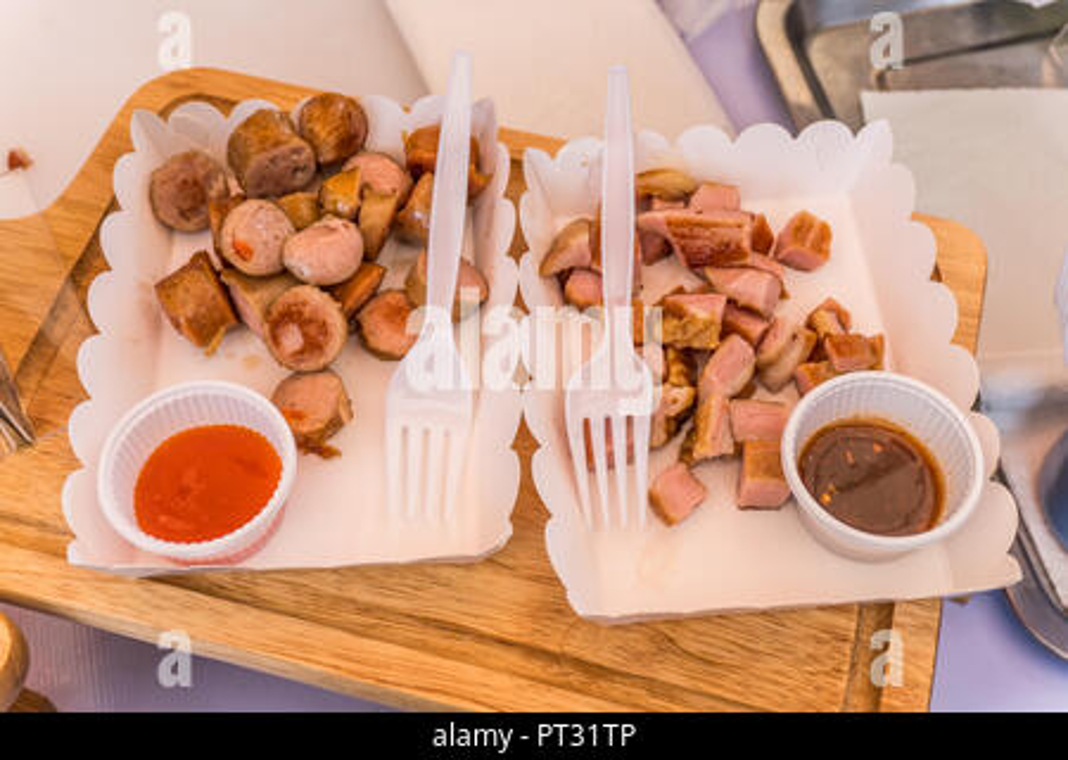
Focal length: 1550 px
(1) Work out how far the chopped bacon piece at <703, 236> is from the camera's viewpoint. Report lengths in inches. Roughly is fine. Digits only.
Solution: 22
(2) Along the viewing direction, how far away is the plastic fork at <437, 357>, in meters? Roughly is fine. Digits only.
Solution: 0.53
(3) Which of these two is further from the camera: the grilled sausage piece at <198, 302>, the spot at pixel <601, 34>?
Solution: spot at pixel <601, 34>
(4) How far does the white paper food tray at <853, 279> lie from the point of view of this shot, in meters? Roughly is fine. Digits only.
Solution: 0.56
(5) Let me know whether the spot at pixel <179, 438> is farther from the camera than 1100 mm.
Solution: no
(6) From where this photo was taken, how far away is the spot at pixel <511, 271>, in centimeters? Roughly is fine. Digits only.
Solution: 54
